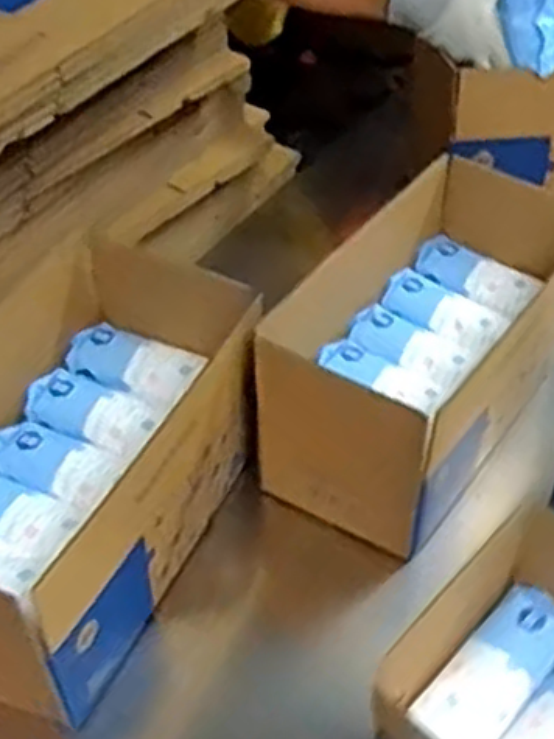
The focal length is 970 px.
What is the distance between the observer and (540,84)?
1101 mm

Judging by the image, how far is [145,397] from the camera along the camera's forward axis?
86.8 cm

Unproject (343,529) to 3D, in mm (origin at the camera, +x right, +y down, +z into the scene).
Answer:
(62, 149, 886)

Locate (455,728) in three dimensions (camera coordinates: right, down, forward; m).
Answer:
(0.123, 0.250, 0.640)

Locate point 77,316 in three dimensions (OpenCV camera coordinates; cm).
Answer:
(-17.2, -4.3, 90.0)

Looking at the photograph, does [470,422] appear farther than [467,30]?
No

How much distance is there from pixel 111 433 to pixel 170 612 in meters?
0.180

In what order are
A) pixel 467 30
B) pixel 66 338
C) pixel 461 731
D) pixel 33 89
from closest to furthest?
pixel 461 731
pixel 33 89
pixel 66 338
pixel 467 30

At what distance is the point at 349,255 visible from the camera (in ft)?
2.917

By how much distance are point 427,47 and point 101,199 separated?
0.397 meters

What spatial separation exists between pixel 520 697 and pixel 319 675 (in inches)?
8.88

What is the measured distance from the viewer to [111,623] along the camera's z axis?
0.740m

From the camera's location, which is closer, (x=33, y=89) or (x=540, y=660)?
(x=540, y=660)

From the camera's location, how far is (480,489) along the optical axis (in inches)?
37.30

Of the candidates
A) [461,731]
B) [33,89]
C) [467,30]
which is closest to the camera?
[461,731]

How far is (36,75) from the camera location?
0.796m

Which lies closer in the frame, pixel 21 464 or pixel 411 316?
pixel 21 464

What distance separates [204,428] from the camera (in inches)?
31.43

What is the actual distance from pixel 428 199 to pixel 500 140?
0.204m

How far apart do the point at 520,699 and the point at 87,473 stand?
0.391m

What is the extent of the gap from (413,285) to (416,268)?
1.26 inches

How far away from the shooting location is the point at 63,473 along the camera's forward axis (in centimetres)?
81.3

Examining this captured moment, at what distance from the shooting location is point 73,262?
0.871 metres
